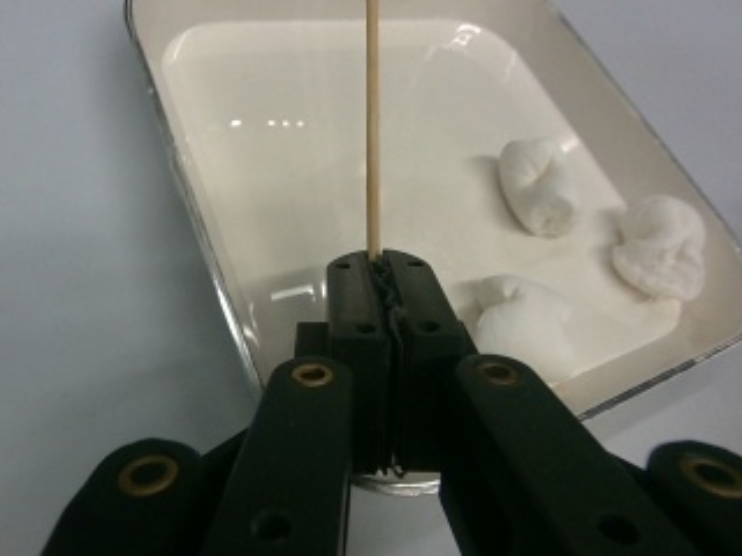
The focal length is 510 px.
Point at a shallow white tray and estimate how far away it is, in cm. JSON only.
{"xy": [495, 77], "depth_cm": 18.1}
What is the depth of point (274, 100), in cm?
14.8
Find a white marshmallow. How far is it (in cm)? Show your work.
Location: (541, 191)
Endpoints: (523, 143), (555, 234)
Span in the image = √((555 - 523)² + (234 - 143)²) = 96 px
True span ≈ 2.8 cm
Depth = focal length × true span / span in the image = 510 × 2.8 / 96 = 14.9 cm
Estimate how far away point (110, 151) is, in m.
0.127
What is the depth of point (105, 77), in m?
0.137
